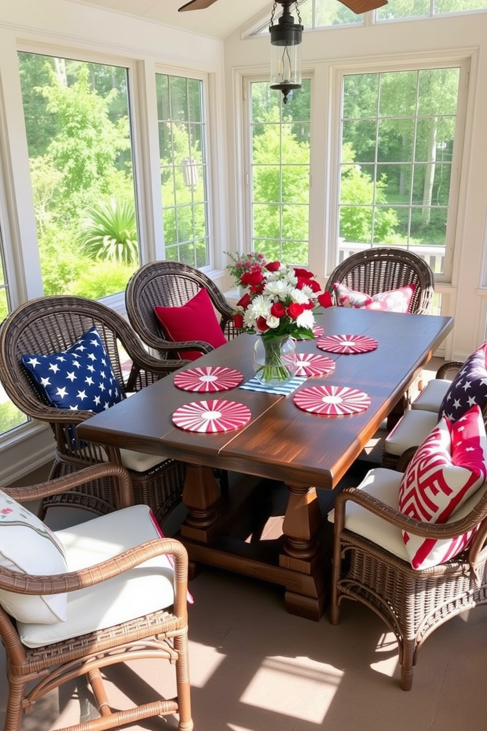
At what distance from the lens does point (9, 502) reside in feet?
5.79

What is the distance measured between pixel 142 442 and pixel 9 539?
629mm

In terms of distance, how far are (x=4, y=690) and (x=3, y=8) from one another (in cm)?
298

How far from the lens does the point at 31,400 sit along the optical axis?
102 inches

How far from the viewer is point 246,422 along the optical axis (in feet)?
7.39

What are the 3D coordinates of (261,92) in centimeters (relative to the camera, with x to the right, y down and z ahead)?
(15, -221, 514)

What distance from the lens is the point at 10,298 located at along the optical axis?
3406 mm

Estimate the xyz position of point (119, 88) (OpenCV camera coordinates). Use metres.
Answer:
(-0.81, -1.80, 4.15)

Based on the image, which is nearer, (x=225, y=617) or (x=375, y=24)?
(x=225, y=617)

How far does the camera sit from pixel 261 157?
5301mm

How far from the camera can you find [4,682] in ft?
6.89

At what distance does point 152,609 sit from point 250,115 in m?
4.40

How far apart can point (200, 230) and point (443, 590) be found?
12.5 ft

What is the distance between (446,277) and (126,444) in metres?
3.54

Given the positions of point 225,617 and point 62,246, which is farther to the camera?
point 62,246

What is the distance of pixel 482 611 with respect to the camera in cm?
237

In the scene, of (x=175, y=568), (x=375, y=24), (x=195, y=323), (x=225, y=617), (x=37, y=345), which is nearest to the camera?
(x=175, y=568)

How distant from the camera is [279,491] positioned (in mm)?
3043

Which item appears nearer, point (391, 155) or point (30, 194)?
point (30, 194)

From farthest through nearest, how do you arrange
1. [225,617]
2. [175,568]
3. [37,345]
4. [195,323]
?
[195,323] → [37,345] → [225,617] → [175,568]

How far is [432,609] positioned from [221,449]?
0.85 meters

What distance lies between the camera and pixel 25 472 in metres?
3.52

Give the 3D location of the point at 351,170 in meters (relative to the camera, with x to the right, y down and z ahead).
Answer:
(0.86, -1.55, 5.05)
